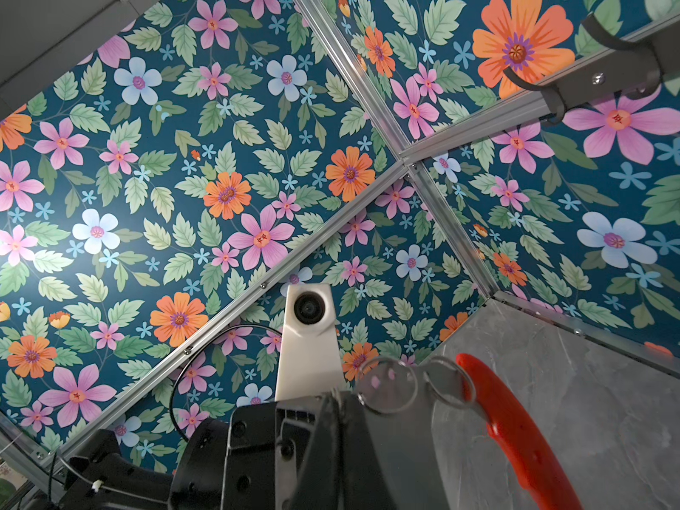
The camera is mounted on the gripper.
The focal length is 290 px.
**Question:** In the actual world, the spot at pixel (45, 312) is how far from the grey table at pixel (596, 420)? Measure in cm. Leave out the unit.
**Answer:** 99.8

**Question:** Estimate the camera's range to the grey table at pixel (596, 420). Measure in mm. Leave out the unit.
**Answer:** 404

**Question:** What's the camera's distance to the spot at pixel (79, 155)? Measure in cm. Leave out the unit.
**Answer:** 57.5

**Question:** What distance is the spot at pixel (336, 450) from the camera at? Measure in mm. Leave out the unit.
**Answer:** 70

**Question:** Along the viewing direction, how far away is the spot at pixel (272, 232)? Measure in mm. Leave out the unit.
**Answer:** 667

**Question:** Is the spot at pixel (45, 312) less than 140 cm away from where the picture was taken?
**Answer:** yes

